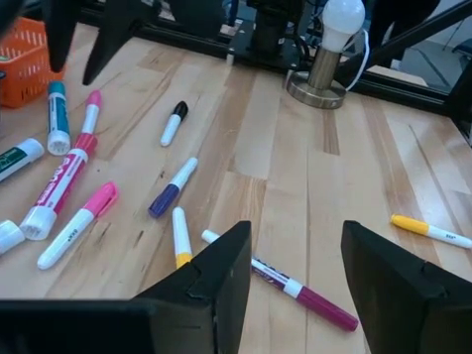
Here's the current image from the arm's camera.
Suppose a tracker confused the two and placed the blue marker seen at column 59, row 144 at the purple marker seen at column 161, row 204's location. In the image, is its error toward the right or left? Answer: Right.
Dragging the magenta-and-white marker seen at column 37, row 223 to the left in the image: away from the centre or toward the centre? Answer: Away from the centre.
If the purple marker seen at column 161, row 204 is nudged a bit to the left in the camera view, does the horizontal gap between it and the blue marker seen at column 59, row 144 shrink? Answer: Yes.
